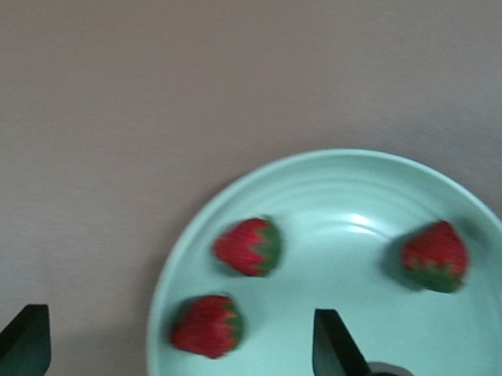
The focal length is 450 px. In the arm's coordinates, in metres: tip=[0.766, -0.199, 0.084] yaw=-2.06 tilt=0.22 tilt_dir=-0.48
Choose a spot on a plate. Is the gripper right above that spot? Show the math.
Plate: at (343, 205)
Spot straight below the gripper: (191, 301)
Offset right in the image ≈ 0.084 m
Offset up in the image ≈ 0.048 m
Image right, in the arm's axes = (cos(yaw), sin(yaw)) = (cos(-2.06), sin(-2.06)) = (-0.470, -0.883)
Image up, in the arm's axes = (-sin(yaw), cos(yaw)) = (0.883, -0.470)
Move = offset right × image right + offset up × image up = 0.084 × (-0.470, -0.883) + 0.048 × (0.883, -0.470) = (0.003, -0.097) m
Goal = tip + move = (0.766, -0.199) + (0.003, -0.097) = (0.769, -0.296) m
Distance to move = √(0.003² + (-0.097)²) = 0.097 m
Lined up (within 0.02 m)? 0.097 ≥ 0.02, so no
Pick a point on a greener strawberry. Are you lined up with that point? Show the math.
Greener strawberry: at (248, 246)
Spot straight below the gripper: (191, 301)
Offset right in the image ≈ 0.030 m
Offset up in the image ≈ 0.029 m
Image right, in the arm's axes = (cos(yaw), sin(yaw)) = (cos(-2.06), sin(-2.06)) = (-0.470, -0.883)
Image up, in the arm's axes = (-sin(yaw), cos(yaw)) = (0.883, -0.470)
Move = offset right × image right + offset up × image up = 0.030 × (-0.470, -0.883) + 0.029 × (0.883, -0.470) = (0.012, -0.040) m
Goal = tip + move = (0.766, -0.199) + (0.012, -0.040) = (0.778, -0.239) m
Distance to move = √(0.012² + (-0.040)²) = 0.042 m
Lined up (within 0.02 m)? 0.042 ≥ 0.02, so no
